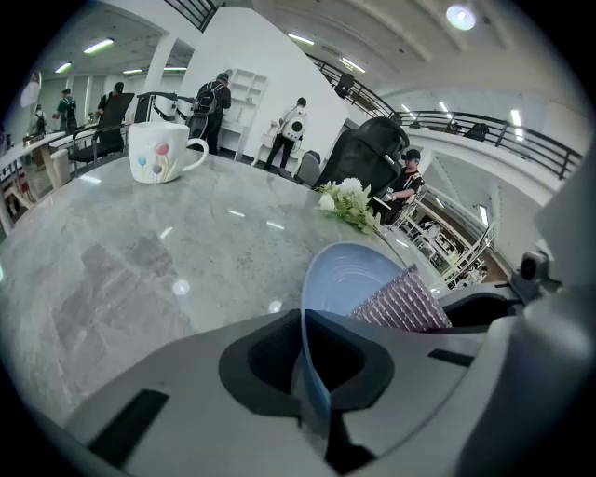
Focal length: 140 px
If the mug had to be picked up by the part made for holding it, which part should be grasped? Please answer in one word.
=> Handle
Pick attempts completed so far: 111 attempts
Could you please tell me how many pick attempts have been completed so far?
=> 111 attempts
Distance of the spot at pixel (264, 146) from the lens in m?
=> Around 2.75 m.
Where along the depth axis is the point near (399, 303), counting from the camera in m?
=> Roughly 0.09 m from the viewpoint.
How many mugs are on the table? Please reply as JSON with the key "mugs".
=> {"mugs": 1}
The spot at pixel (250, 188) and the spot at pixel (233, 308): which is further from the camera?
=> Farther: the spot at pixel (250, 188)
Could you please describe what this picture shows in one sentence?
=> A gripper holds the edge of a blue plate over a grey marbled table with a decorated mug and white flowers on it, while several people stand or sit in the large room behind.
